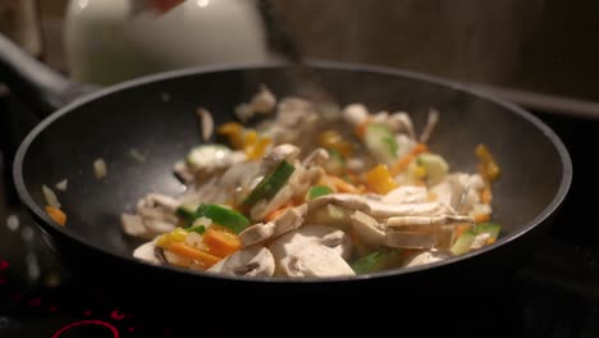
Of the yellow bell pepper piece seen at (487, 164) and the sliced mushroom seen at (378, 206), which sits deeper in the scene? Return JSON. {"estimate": "yellow bell pepper piece"}
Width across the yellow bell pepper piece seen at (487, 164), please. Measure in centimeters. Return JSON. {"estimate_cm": 1.0}
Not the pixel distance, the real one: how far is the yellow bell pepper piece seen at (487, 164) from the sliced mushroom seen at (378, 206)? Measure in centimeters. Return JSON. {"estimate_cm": 11.2}
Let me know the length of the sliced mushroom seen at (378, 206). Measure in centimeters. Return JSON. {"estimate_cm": 6.8}
